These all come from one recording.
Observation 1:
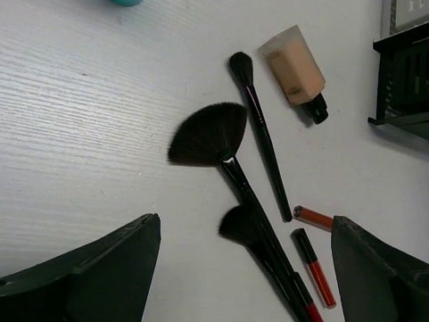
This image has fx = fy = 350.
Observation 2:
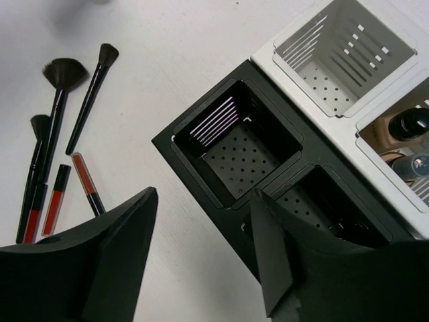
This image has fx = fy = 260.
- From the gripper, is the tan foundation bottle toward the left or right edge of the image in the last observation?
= right
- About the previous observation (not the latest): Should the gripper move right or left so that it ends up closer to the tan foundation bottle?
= right
